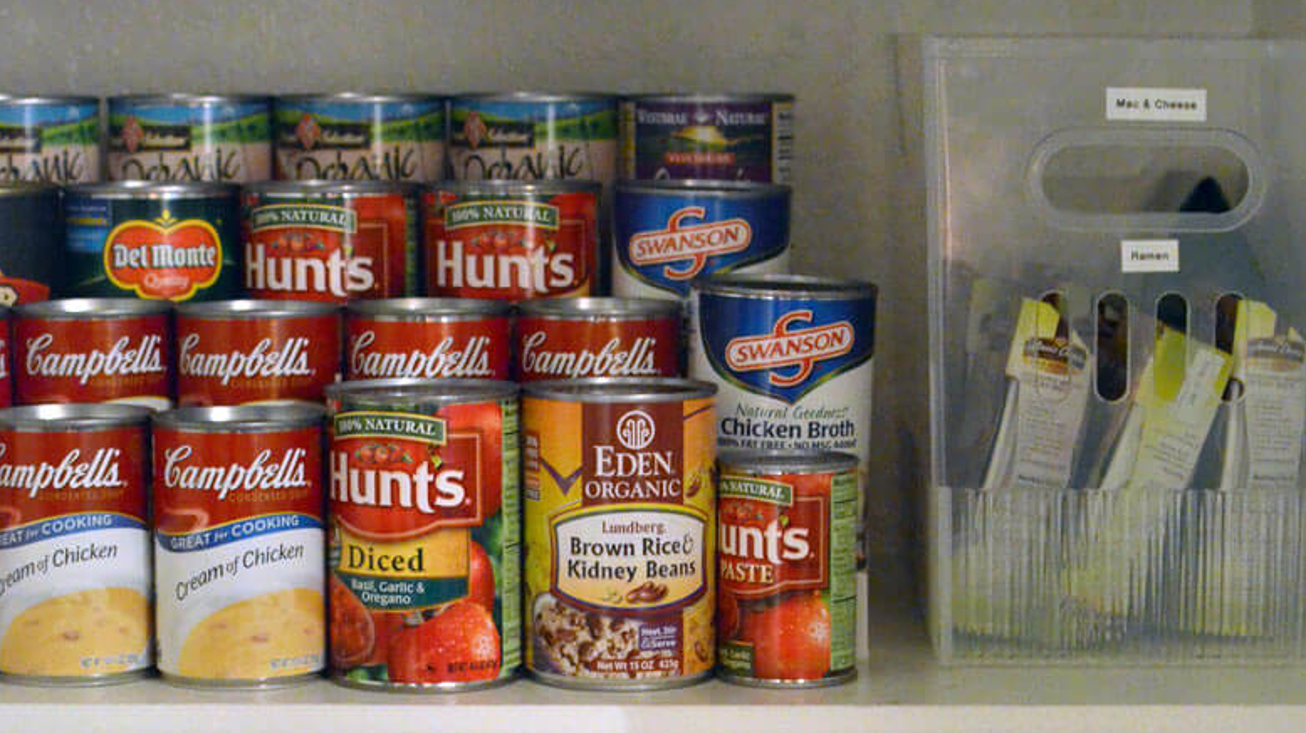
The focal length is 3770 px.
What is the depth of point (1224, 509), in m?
1.424
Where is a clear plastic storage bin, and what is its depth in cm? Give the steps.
Location: (1133, 346)
Endpoints: (1128, 44), (1138, 653)
Apparent size = sqrt((1138 - 1128)^2 + (653 - 44)^2) = 609 px
Real size ≈ 23.1 cm
Distance from the camera = focal length * real size / apparent size = 3770 * 23.1 / 609 = 143.0 cm
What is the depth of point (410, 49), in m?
1.658
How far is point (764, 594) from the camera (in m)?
1.420
